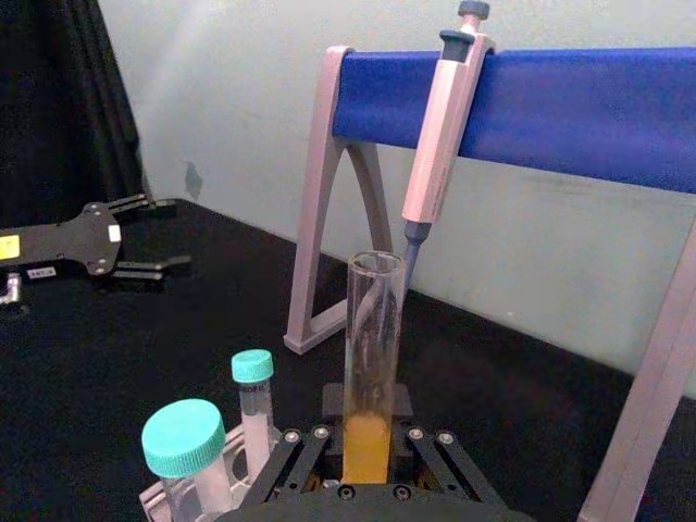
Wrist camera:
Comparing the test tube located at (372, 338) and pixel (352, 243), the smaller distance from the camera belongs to the test tube located at (372, 338).
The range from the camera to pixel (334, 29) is 18.9 inches.
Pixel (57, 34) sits 31.9 inches from the camera.
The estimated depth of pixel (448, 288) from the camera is 19.4 inches.
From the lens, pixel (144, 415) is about 13.9 inches away.
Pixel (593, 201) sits 14.1 inches from the camera.
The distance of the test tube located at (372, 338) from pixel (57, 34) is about 39.2 inches.
